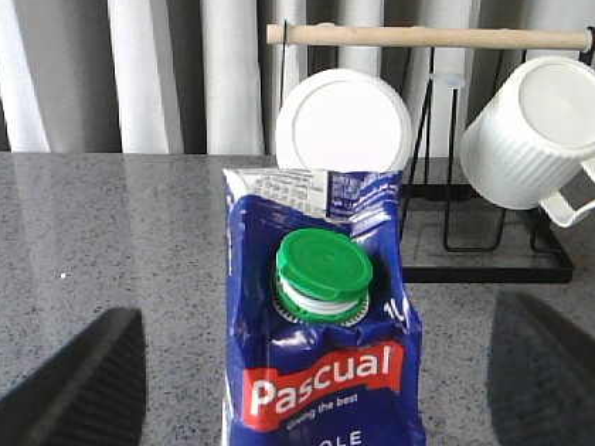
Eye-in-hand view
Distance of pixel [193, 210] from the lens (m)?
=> Somewhere near 0.605 metres.
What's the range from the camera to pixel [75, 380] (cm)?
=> Roughly 9.1 centimetres.
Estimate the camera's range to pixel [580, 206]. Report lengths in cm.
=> Looks like 50.1 centimetres.
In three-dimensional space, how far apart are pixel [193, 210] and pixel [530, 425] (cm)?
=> It comes to 52.1 centimetres.
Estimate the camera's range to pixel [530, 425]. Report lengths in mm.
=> It's 100 millimetres away.
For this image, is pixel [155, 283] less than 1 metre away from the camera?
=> Yes.
